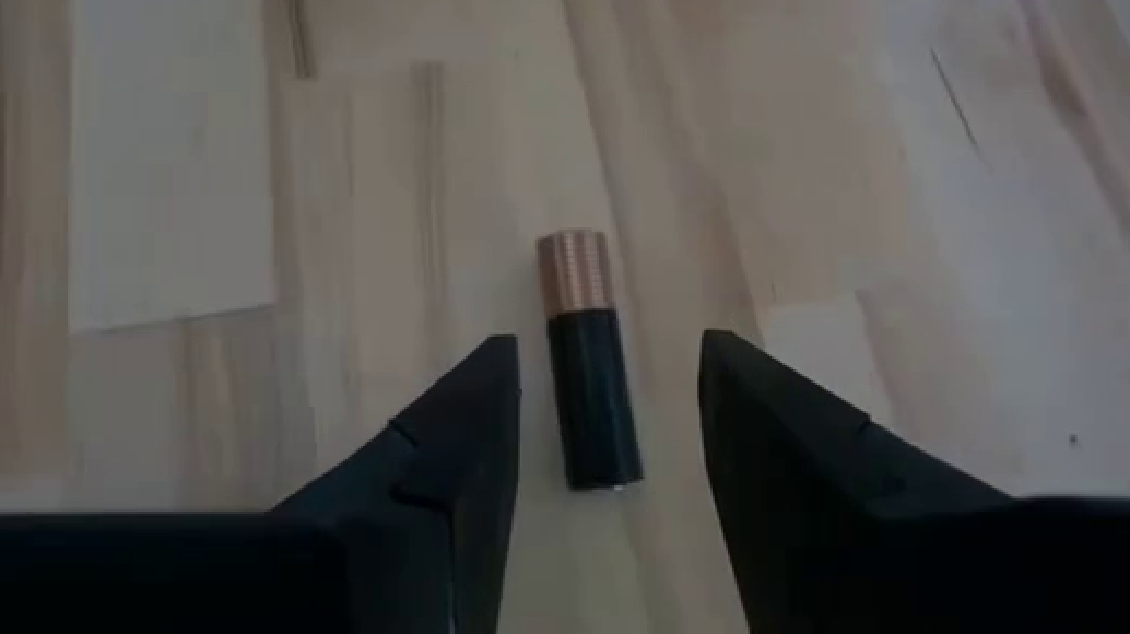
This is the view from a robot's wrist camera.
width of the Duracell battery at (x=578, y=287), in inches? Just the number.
0.5

